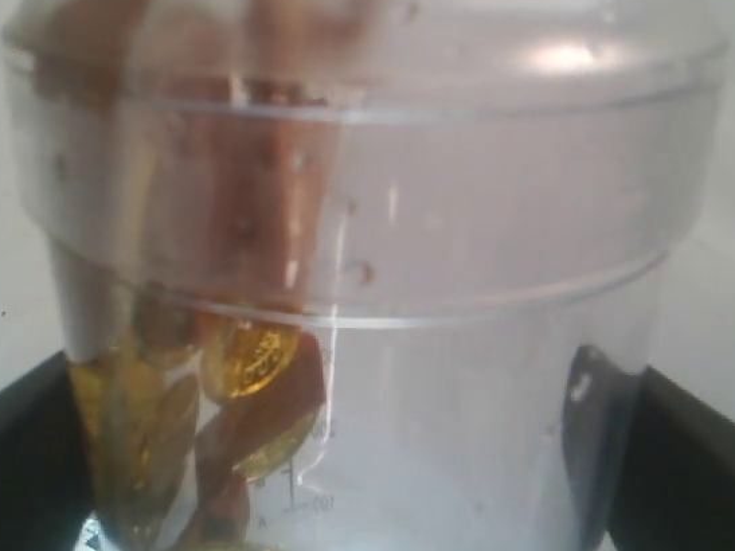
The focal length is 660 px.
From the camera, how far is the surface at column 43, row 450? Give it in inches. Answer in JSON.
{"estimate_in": 3.7}
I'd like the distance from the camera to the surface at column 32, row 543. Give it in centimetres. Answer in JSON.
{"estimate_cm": 9.3}
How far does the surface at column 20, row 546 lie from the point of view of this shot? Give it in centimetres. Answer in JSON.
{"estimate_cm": 9.0}
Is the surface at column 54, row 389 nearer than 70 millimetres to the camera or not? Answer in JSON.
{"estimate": false}
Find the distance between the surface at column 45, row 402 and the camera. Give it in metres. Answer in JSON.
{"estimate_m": 0.093}
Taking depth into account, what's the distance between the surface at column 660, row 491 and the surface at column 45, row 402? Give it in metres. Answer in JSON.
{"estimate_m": 0.087}
